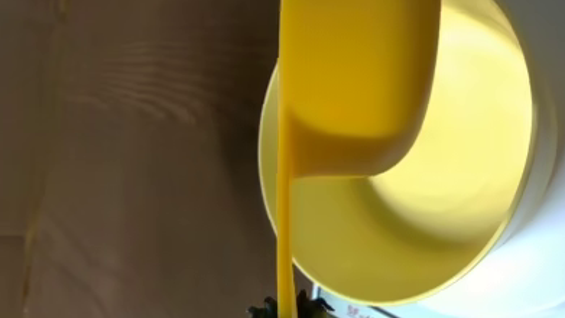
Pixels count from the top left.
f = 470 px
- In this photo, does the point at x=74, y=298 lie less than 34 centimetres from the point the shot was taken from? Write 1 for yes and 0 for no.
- 0
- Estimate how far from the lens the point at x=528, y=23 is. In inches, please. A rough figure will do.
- The point at x=528, y=23 sits about 7 inches away.
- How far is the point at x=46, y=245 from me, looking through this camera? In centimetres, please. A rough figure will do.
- Approximately 76 centimetres.
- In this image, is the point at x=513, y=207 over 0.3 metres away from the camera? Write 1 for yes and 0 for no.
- 0
